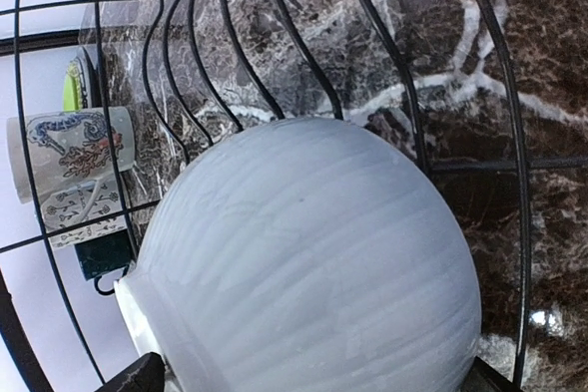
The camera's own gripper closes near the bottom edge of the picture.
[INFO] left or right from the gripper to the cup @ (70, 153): left
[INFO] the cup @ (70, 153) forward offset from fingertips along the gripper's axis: 0.21 m
